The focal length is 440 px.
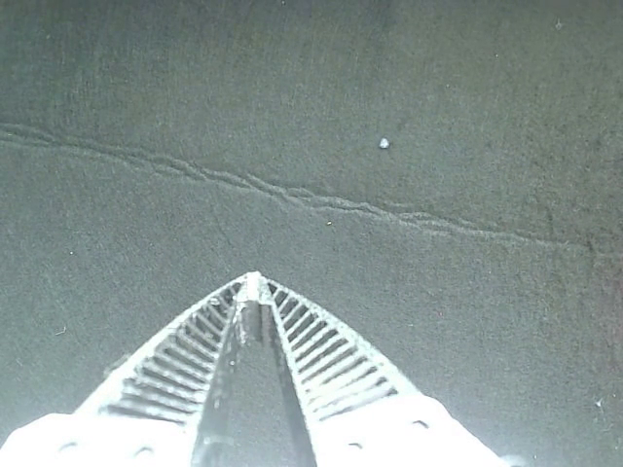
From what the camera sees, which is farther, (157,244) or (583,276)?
(157,244)

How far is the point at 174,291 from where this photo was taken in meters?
0.402

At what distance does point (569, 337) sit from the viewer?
0.299 meters

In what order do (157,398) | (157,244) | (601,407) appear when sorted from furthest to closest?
(157,244) → (601,407) → (157,398)

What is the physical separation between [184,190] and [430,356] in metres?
0.253

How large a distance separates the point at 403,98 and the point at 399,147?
0.039 m

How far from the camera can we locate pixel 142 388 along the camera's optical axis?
87 millimetres

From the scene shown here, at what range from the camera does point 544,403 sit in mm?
303

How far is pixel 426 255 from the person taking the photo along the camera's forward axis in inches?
13.08

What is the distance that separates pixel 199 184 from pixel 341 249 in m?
0.145

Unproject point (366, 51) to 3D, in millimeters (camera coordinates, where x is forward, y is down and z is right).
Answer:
(360, -143, 54)

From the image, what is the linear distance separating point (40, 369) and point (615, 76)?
55.2 cm

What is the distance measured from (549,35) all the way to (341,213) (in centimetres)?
19.5

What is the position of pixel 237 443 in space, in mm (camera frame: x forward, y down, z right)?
(371, 180, -53)

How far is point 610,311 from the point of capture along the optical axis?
0.291 metres

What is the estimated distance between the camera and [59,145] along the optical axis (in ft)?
1.508

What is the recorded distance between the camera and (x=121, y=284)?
16.57 inches

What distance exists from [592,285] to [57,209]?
1.549 feet

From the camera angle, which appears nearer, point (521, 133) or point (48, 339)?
point (521, 133)

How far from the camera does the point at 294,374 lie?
9.3 centimetres

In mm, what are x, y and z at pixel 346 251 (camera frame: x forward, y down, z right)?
(352, 19, 37)

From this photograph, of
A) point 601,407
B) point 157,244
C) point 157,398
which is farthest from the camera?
point 157,244

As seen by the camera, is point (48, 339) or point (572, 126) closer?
point (572, 126)
